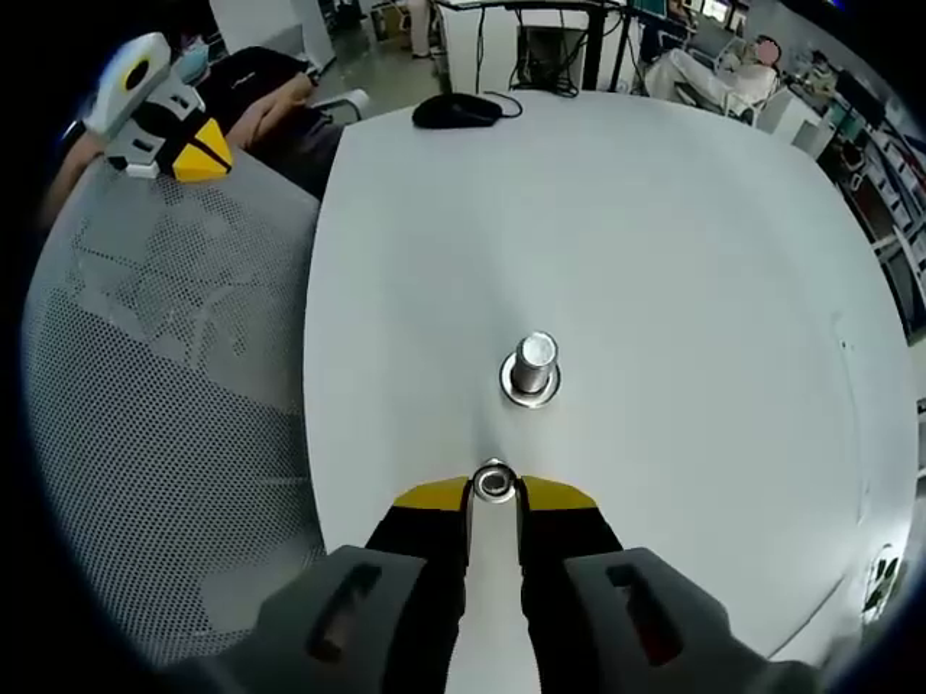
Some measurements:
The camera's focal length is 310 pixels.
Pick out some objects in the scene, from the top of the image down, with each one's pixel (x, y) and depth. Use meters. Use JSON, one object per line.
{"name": "white chair", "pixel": [358, 101], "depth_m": 0.678}
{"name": "black computer mouse", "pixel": [453, 110], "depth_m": 0.290}
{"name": "silver metal bolt", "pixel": [530, 376], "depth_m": 0.151}

